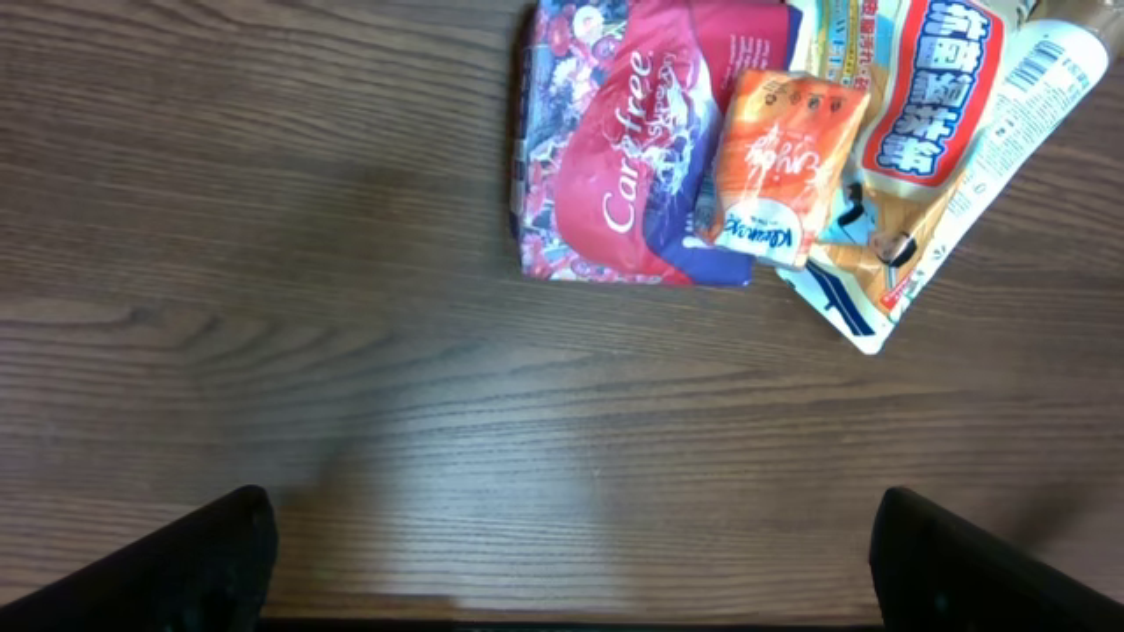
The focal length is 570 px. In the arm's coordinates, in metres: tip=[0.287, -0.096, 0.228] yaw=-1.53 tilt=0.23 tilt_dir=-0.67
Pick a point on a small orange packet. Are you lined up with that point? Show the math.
Small orange packet: pixel (794, 116)
Where the gripper would land: (500, 260)
Offset right in the image ≈ 0.115 m
Offset up in the image ≈ 0.073 m
Image right, in the arm's axes = (cos(yaw), sin(yaw)) = (cos(-1.53), sin(-1.53)) = (0.041, -0.999)
Image up, in the arm's axes = (-sin(yaw), cos(yaw)) = (0.999, 0.041)
Move = offset right × image right + offset up × image up = 0.115 × (0.041, -0.999) + 0.073 × (0.999, 0.041) = (0.078, -0.112) m
Goal = tip + move = (0.287, -0.096) + (0.078, -0.112) = (0.365, -0.208) m
Distance to move = √(0.078² + (-0.112)²) = 0.136 m
Lined up (within 0.02 m)? 0.136 ≥ 0.02, so no
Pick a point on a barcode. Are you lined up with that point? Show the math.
Barcode: pixel (1047, 51)
Where the gripper would land: (500, 260)
Offset right in the image ≈ 0.272 m
Offset up in the image ≈ 0.109 m
Image right, in the arm's axes = (cos(yaw), sin(yaw)) = (cos(-1.53), sin(-1.53)) = (0.041, -0.999)
Image up, in the arm's axes = (-sin(yaw), cos(yaw)) = (0.999, 0.041)
Move = offset right × image right + offset up × image up = 0.272 × (0.041, -0.999) + 0.109 × (0.999, 0.041) = (0.120, -0.267) m
Goal = tip + move = (0.287, -0.096) + (0.120, -0.267) = (0.407, -0.363) m
Distance to move = √(0.120² + (-0.267)²) = 0.293 m
Lined up (within 0.02 m)? 0.293 ≥ 0.02, so no
